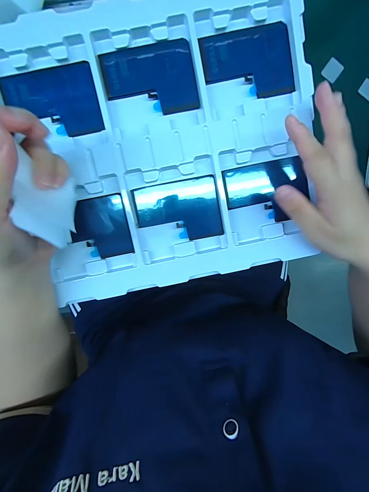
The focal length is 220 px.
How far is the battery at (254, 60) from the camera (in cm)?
22.6
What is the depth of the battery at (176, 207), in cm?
24.1
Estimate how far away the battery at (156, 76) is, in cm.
22.3
